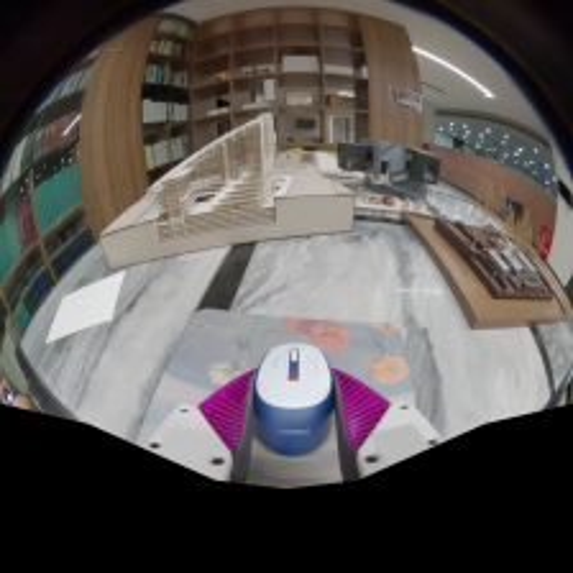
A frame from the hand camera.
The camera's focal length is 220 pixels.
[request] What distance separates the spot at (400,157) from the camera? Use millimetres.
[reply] The camera is 537 mm from the spot at (400,157).
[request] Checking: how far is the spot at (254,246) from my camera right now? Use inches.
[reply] Estimated at 16.6 in.
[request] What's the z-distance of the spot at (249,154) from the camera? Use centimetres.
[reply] About 34.4 cm from the camera.
